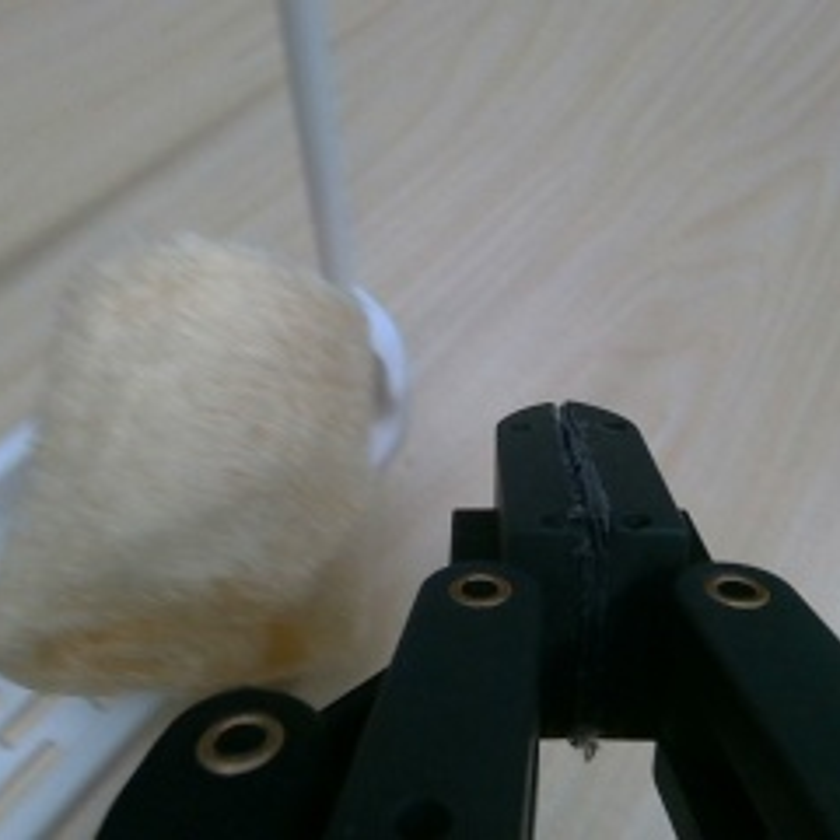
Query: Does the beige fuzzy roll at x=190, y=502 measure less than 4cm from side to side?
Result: no
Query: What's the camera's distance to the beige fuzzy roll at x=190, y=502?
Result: about 12.6cm
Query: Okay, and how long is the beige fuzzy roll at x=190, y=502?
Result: about 8.2cm
